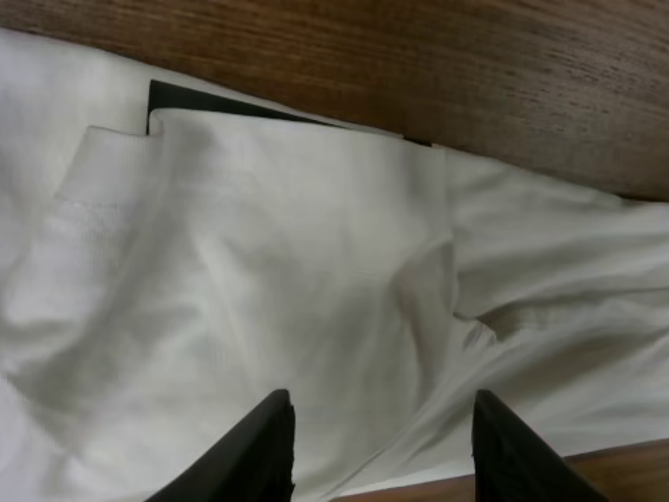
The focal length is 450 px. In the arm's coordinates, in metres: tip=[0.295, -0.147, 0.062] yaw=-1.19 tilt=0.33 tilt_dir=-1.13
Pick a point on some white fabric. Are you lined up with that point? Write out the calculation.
White fabric: at (226, 258)
Going straight down, the gripper lands at: (317, 264)
Gap right in the image: about -0.030 m
Gap up in the image: about 0.007 m
Image right, in the arm's axes = (cos(yaw), sin(yaw)) = (cos(-1.19), sin(-1.19)) = (0.372, -0.928)
Image up, in the arm's axes = (-sin(yaw), cos(yaw)) = (0.928, 0.372)
Move = gap right * image right + gap up * image up = -0.030 * (0.372, -0.928) + 0.007 * (0.928, 0.372) = (-0.005, 0.030) m
New position = tip + move = (0.295, -0.147) + (-0.005, 0.030) = (0.290, -0.117) m
Distance to move = sqrt((-0.005)^2 + 0.030^2) = 0.030 m
Lined up (within 0.02 m)? 0.030 >= 0.02, so no
